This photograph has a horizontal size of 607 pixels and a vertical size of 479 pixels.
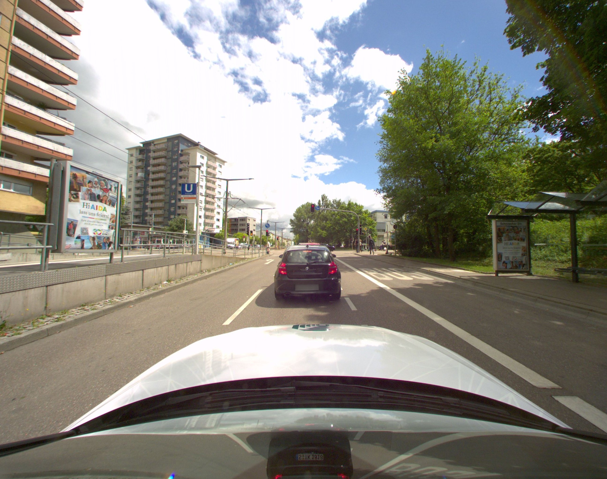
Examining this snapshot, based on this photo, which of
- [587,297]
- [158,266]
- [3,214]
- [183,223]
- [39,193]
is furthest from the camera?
[183,223]

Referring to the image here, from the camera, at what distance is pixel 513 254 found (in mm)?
9002

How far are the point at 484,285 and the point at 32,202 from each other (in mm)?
35650

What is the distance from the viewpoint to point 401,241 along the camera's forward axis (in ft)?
72.1

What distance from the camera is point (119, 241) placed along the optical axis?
5.94 m

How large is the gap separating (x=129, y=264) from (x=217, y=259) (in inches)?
235

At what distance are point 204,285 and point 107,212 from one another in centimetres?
358

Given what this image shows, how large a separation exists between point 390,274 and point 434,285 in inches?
102

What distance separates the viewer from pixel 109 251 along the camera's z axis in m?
5.61

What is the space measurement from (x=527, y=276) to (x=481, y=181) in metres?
9.40

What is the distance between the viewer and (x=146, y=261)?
676 cm

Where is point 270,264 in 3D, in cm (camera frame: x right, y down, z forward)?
(-246, 173, 1507)

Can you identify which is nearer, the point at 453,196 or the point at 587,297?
the point at 587,297

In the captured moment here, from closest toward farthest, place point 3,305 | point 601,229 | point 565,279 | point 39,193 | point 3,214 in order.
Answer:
point 3,305 → point 565,279 → point 601,229 → point 3,214 → point 39,193

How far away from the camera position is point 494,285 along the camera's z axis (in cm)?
680

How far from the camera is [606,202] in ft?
19.9

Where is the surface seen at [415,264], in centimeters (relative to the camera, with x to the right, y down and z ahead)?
(630, 153, 1325)

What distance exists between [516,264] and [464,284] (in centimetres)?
313

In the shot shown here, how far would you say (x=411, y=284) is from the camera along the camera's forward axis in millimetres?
7748

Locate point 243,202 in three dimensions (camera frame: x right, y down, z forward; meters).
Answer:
(-8.76, -4.77, 30.88)

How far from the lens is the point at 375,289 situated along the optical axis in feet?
22.9

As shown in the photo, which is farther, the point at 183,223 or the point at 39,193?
the point at 183,223
